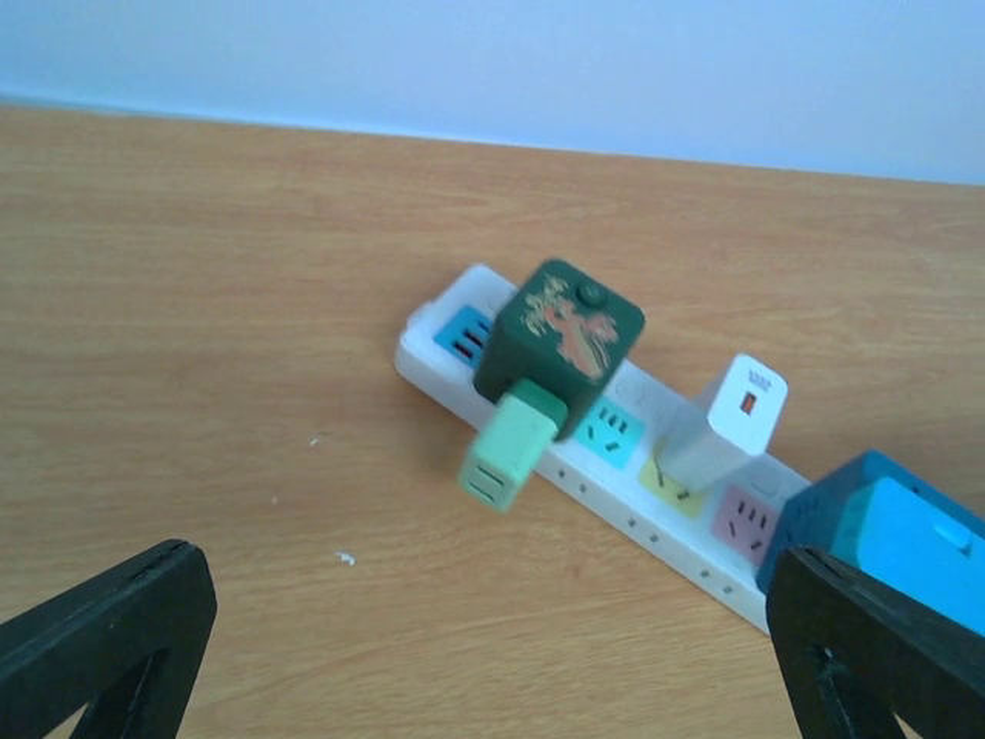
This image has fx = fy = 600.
1. If someone pokes the left side of the white charger from the camera's perspective, does it slide closer or farther with respect to the dark green cube plug at (x=565, y=331)?
farther
2. If the lighter green plug at (x=525, y=424) is tapped gently on its left side as the camera sees it, so it shifts a bit, are the white charger and the lighter green plug at (x=525, y=424) closer together or further apart afterwards?
closer together
3. Scanning this photo from bottom to top, which do you reach first, the socket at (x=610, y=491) or the dark green cube plug at (x=565, y=331)?
the socket
